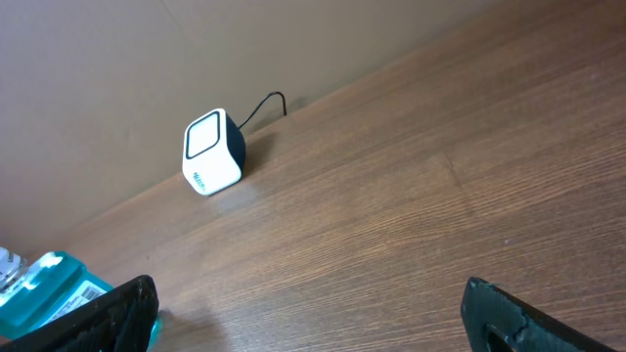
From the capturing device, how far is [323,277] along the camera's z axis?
0.288 m

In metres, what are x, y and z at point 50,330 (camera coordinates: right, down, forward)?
(-0.051, 0.030, 0.062)

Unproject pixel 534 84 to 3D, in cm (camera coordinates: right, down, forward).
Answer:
(23.6, -9.5, 33.0)

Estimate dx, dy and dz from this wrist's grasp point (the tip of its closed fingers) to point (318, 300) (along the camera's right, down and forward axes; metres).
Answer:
(0.008, 0.073, 0.177)

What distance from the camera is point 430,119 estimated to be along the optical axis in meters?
0.378

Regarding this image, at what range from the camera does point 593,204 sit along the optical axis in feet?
0.707

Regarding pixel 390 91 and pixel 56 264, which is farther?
pixel 390 91

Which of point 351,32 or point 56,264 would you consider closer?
point 56,264

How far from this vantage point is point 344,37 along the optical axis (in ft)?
1.846

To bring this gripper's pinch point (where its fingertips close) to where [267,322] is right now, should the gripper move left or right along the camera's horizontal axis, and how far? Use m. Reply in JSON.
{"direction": "left", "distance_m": 0.037}

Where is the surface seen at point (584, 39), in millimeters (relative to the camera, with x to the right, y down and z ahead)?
(299, -148, 342)

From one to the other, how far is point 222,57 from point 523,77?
1.545 feet

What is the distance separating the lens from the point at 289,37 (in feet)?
1.841

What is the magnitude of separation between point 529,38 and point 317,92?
13.59 inches

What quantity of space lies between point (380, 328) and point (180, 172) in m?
0.582

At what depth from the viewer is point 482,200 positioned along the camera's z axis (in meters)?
0.261

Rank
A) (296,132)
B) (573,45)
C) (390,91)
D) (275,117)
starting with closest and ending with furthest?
(573,45)
(390,91)
(296,132)
(275,117)

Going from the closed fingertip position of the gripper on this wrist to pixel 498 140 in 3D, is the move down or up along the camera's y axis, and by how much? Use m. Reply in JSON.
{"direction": "up", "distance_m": 0.068}

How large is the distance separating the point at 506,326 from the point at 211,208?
0.464 m

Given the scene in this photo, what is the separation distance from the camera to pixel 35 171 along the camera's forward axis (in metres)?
0.704

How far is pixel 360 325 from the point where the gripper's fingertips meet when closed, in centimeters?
16.7

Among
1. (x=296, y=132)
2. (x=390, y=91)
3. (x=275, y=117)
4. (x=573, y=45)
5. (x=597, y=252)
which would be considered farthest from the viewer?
(x=275, y=117)

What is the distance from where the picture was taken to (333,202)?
35.6cm

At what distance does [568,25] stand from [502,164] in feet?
0.781

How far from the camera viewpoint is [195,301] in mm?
351

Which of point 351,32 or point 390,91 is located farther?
point 351,32

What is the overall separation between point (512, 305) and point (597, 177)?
22.6cm
